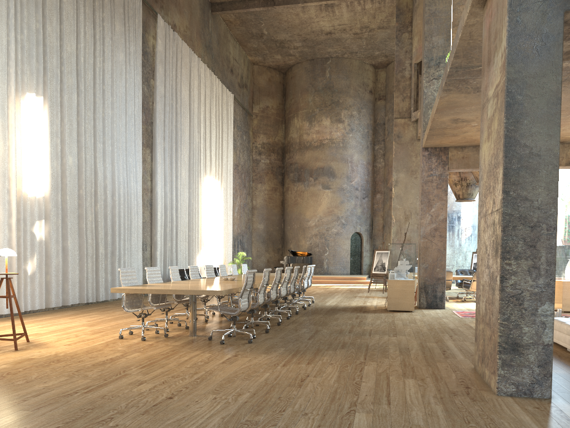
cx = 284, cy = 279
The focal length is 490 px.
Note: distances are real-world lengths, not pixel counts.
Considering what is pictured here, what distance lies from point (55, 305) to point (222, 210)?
11.4 meters

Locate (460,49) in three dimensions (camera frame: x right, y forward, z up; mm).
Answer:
(2232, 6216, 2924)

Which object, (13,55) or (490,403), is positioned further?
(13,55)

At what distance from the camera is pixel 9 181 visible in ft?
30.5

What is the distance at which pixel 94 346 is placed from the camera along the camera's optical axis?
6.44 m

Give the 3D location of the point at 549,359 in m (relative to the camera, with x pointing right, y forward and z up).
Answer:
(2.27, 4.20, -0.68)

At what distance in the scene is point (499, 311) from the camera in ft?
14.0

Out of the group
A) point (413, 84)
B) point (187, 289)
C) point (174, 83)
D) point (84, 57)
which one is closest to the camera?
point (187, 289)

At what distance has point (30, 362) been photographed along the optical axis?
5462 millimetres

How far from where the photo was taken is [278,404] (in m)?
3.98

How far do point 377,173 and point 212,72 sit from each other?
1104cm

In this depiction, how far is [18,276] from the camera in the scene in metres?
9.55

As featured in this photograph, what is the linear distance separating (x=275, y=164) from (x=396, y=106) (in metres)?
9.88

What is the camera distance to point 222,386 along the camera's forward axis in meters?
4.51

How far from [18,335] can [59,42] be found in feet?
24.0

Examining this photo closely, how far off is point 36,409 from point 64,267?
7823 mm

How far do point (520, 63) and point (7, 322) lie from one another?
8659 mm

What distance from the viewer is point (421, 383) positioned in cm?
470

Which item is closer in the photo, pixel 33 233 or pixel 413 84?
pixel 33 233

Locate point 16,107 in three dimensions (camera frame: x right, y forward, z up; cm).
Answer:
(-516, 942, 332)

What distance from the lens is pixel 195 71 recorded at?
1806cm

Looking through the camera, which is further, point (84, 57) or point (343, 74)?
point (343, 74)

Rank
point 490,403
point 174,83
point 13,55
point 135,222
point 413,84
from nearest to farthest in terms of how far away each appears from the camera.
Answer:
point 490,403, point 13,55, point 135,222, point 174,83, point 413,84
